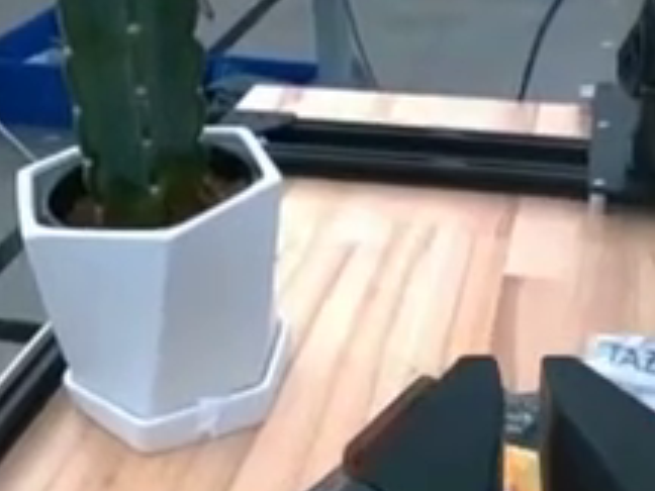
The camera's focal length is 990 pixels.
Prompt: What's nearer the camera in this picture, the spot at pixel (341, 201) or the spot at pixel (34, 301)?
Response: spot at pixel (341, 201)

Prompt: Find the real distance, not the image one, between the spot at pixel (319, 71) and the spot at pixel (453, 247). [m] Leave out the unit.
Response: 1.78

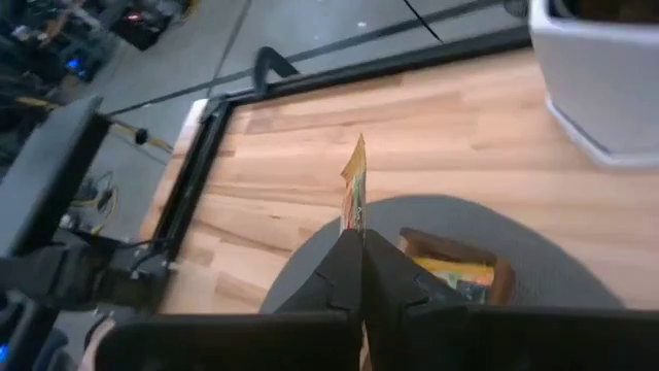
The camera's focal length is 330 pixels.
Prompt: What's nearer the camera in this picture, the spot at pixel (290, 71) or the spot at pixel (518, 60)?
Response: spot at pixel (518, 60)

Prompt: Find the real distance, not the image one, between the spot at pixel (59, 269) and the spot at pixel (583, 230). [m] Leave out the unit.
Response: 0.60

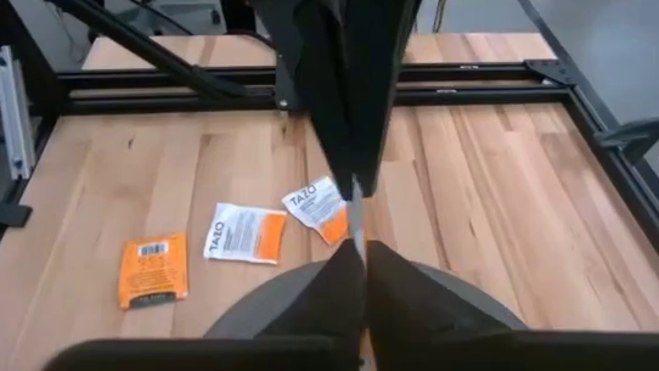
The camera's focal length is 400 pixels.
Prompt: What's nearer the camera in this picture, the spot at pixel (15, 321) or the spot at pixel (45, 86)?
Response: spot at pixel (15, 321)

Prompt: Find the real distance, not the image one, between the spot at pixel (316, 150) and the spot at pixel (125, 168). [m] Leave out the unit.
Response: 0.24

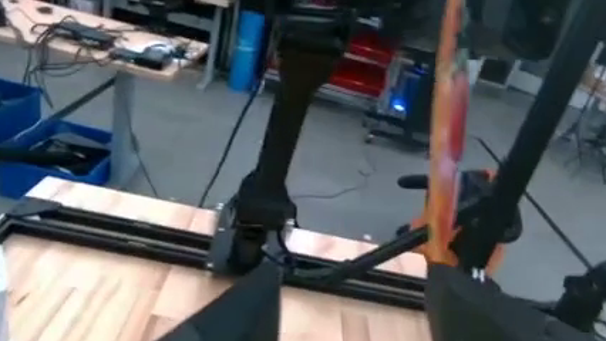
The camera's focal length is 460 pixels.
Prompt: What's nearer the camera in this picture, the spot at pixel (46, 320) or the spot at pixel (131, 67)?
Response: spot at pixel (46, 320)

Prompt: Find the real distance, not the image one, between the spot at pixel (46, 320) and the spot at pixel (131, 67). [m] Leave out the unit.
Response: 1.45

